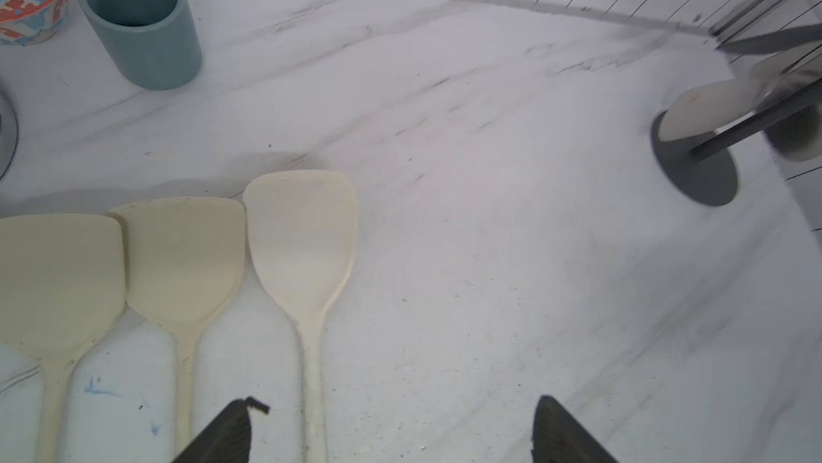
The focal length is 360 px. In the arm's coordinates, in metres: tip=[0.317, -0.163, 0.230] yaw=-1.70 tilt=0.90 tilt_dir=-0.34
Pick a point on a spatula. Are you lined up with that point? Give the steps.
Spatula: at (301, 205)
Where the gripper would land if lowered straight down: (308, 384)
Gap right in the picture ≈ -0.017 m
Gap up in the picture ≈ 0.127 m
Picture right, in the arm's axes = (cos(yaw), sin(yaw)) = (cos(-1.70), sin(-1.70)) = (-0.129, -0.992)
Picture up, in the arm's axes = (-sin(yaw), cos(yaw)) = (0.992, -0.129)
Move = gap right · picture right + gap up · picture up = -0.017 · (-0.129, -0.992) + 0.127 · (0.992, -0.129) = (0.128, 0.000) m
New position = tip + move = (0.317, -0.163) + (0.128, 0.000) = (0.445, -0.163) m
Distance to move = √(0.128² + 0.000²) = 0.128 m
Lined up (within 0.02 m)? 0.128 ≥ 0.02, so no
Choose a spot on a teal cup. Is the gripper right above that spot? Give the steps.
Teal cup: at (134, 2)
Where the gripper would land if lowered straight down: (308, 384)
Gap right in the picture ≈ -0.178 m
Gap up in the picture ≈ 0.289 m
Picture right, in the arm's axes = (cos(yaw), sin(yaw)) = (cos(-1.70), sin(-1.70)) = (-0.129, -0.992)
Picture up, in the arm's axes = (-sin(yaw), cos(yaw)) = (0.992, -0.129)
Move = gap right · picture right + gap up · picture up = -0.178 · (-0.129, -0.992) + 0.289 · (0.992, -0.129) = (0.310, 0.139) m
New position = tip + move = (0.317, -0.163) + (0.310, 0.139) = (0.627, -0.024) m
Distance to move = √(0.310² + 0.139²) = 0.340 m
Lined up (within 0.02 m)? 0.340 ≥ 0.02, so no
